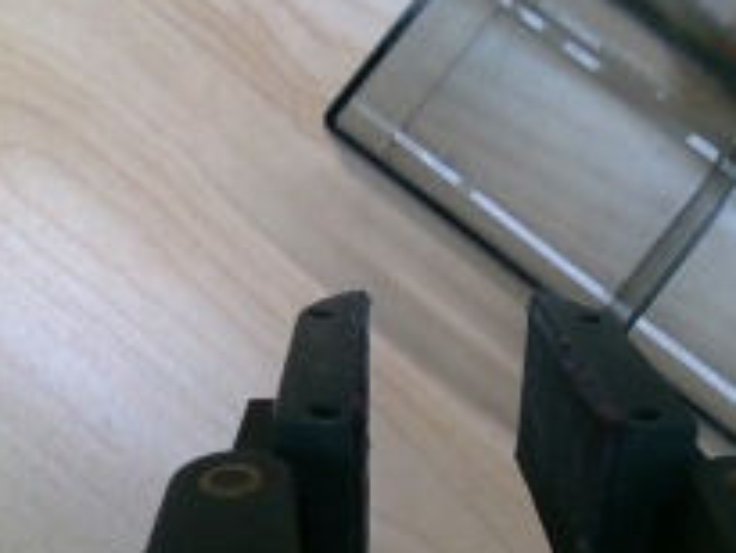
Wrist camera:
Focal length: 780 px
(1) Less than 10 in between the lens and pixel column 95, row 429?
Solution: Yes.
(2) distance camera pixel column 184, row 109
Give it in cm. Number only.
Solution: 17.5
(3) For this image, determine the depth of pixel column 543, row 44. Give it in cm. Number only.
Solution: 17.0
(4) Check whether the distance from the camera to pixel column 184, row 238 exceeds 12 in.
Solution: No.
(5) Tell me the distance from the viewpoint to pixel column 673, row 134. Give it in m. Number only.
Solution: 0.167
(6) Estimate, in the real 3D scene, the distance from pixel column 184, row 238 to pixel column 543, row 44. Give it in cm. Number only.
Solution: 8.8
